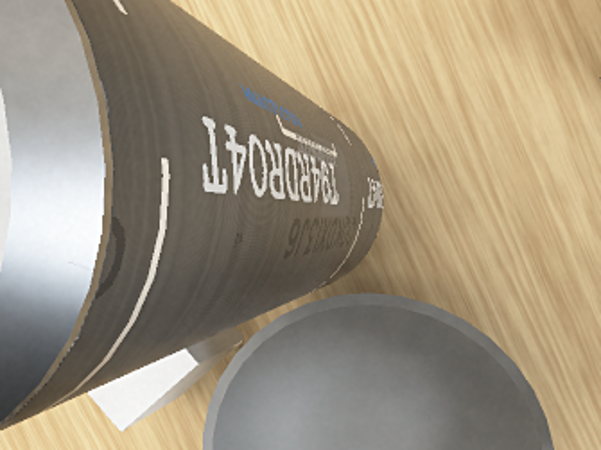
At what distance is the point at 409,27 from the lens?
0.167 meters

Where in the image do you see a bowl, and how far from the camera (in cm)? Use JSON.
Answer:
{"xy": [377, 447], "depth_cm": 16.7}

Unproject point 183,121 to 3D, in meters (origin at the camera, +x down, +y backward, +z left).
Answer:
(-0.009, -0.058, 0.010)

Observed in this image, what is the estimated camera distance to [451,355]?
153mm

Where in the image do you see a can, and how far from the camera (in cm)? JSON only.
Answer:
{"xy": [43, 171], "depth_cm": 4.4}

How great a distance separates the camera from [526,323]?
0.157 metres

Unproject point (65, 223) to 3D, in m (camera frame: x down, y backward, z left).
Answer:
(0.000, -0.045, 0.016)

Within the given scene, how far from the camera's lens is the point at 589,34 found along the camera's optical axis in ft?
0.499

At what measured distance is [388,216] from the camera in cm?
16.9

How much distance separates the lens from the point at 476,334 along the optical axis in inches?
5.30

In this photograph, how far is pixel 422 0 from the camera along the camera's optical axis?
166 mm

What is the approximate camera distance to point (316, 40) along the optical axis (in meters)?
0.175
